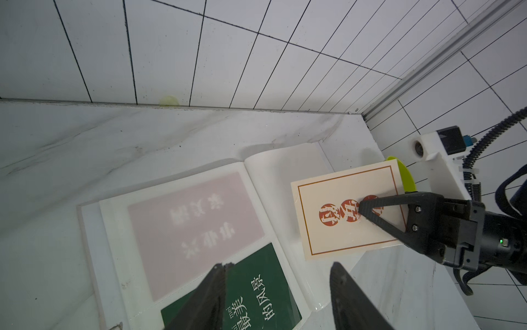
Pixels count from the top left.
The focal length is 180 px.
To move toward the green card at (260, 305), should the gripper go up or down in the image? down
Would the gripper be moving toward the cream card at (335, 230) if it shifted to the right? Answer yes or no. yes
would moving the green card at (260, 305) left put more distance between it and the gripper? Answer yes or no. yes
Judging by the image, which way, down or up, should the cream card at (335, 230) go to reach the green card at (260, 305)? down
